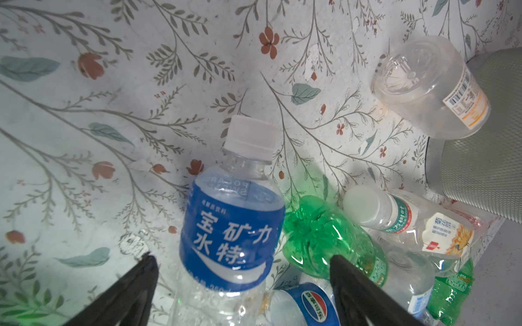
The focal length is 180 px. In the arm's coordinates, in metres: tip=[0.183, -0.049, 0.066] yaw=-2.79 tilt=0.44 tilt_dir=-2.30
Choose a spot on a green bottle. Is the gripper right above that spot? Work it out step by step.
Green bottle: at (319, 237)
Where the gripper would land: (242, 264)
Error right in the image ≈ 0.073 m
Error up in the image ≈ -0.018 m, ignoring height (the point only appears above the landing spot because of the viewpoint)
Image right, in the arm's axes = (cos(yaw), sin(yaw)) = (cos(-2.79), sin(-2.79)) = (-0.939, -0.344)
Image up, in the arm's axes = (-sin(yaw), cos(yaw)) = (0.344, -0.939)
Move = error right × image right + error up × image up = 0.073 × (-0.939, -0.344) + (-0.018) × (0.344, -0.939) = (-0.075, -0.008) m
New position = tip + move = (0.183, -0.049) + (-0.075, -0.008) = (0.108, -0.057) m
Distance to move = √((-0.075)² + (-0.008)²) = 0.075 m
Lined up (within 0.02 m)? 0.075 ≥ 0.02, so no
